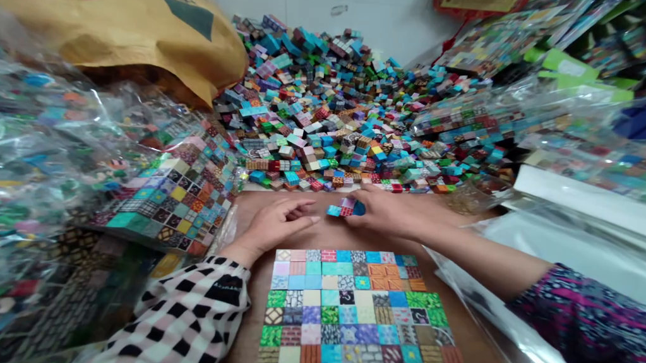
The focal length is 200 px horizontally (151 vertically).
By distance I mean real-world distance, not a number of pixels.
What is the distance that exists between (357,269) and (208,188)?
0.262 metres

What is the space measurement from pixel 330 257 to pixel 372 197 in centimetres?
12.3

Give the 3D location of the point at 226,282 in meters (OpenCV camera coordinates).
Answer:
(-0.106, 0.146, 0.212)

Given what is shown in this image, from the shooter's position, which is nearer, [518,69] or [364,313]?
[364,313]

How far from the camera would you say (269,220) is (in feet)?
0.919

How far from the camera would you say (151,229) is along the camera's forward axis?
206mm

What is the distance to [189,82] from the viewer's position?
0.278 meters

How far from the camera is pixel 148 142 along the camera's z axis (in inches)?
11.39

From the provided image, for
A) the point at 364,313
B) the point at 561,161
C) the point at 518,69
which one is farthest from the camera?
the point at 518,69

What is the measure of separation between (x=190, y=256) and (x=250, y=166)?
0.213m

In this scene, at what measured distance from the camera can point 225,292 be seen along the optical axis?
203 millimetres

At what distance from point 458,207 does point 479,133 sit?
0.232 metres

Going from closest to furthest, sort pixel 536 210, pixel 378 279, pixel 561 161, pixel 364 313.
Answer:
pixel 364 313 → pixel 378 279 → pixel 536 210 → pixel 561 161

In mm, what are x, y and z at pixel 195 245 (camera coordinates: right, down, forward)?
(-179, 119, 271)

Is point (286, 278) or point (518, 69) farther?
point (518, 69)

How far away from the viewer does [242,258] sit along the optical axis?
241 mm

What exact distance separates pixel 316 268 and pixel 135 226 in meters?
0.208

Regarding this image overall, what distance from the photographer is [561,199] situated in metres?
0.351

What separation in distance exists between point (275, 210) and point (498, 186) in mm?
487

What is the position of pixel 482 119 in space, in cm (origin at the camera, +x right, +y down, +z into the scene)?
(33.1, -16.9, 43.1)

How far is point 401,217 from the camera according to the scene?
254 millimetres

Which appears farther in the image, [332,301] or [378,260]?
[378,260]

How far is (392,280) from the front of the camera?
0.252 metres
